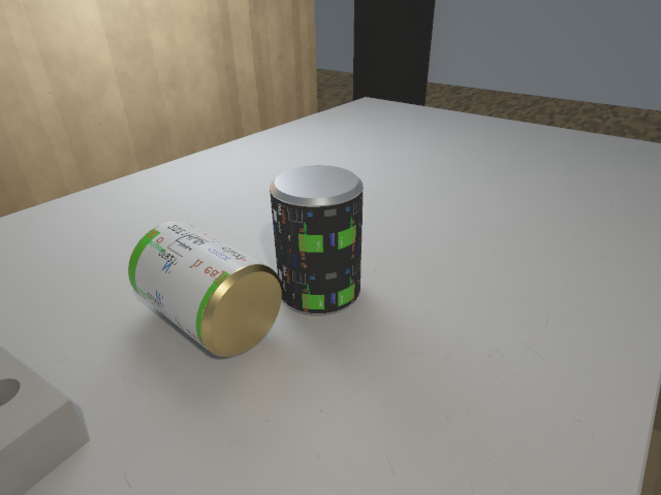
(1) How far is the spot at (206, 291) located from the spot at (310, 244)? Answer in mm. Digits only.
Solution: 84
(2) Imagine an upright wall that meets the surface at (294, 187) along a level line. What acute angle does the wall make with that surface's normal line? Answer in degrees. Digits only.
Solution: 0
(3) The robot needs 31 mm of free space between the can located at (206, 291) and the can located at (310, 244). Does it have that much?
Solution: Nope
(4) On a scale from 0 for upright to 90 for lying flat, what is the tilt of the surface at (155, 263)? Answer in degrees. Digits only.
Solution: 45
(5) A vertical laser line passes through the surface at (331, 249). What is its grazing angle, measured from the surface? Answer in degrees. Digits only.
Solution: 0
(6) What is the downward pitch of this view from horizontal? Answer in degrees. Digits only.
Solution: 32
